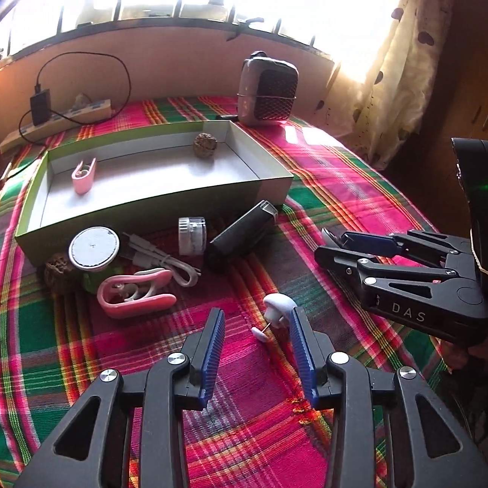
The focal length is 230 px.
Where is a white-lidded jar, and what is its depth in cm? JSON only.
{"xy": [94, 248], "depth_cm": 11.3}
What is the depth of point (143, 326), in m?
0.124
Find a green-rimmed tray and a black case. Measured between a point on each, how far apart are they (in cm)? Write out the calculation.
Green-rimmed tray: at (166, 205), depth: about 15.5 cm
Black case: at (241, 235), depth: about 15.5 cm
Offset across the image: about 5.9 cm
Depth offset = 15.5 - 15.5 = 0.0 cm
Distance = sqrt(offset across the image^2 + depth offset^2) = sqrt(5.9^2 + 0.0^2) = 5.9 cm
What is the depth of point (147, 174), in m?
0.214
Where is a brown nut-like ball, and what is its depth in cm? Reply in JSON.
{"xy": [205, 143], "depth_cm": 23.8}
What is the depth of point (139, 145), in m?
0.230
